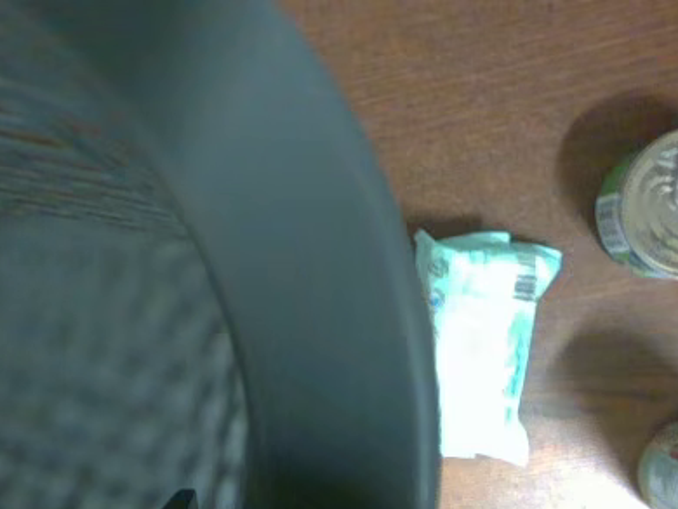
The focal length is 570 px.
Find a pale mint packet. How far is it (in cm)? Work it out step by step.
Position in the image: (487, 275)
Endpoints: (484, 453), (488, 233)
Span in pixels = sqrt((488 - 484)^2 + (453 - 233)^2) = 220 px
True span ≈ 12.0 cm
Distance = focal length * true span / span in pixels = 570 * 12.0 / 220 = 31.1 cm
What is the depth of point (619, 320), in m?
0.316
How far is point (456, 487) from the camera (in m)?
0.332
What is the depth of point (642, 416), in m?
0.319
